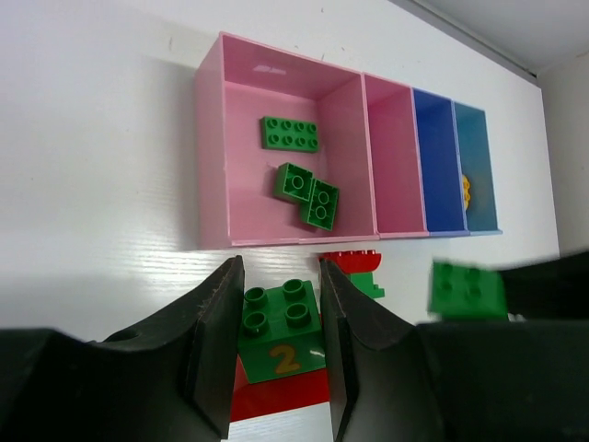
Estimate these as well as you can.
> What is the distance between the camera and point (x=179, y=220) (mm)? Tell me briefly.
The depth of point (x=179, y=220) is 312 millimetres.
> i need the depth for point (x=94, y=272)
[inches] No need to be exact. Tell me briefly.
The distance from the camera to point (x=94, y=272) is 11 inches.
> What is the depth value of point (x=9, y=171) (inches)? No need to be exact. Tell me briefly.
The camera sees point (x=9, y=171) at a depth of 10 inches.
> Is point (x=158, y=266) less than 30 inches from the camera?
yep
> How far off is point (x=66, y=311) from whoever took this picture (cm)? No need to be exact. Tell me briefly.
From the viewpoint of this photo, point (x=66, y=311) is 26 centimetres away.
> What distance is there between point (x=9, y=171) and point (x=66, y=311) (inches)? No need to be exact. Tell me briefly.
Between point (x=9, y=171) and point (x=66, y=311), the distance is 4 inches.
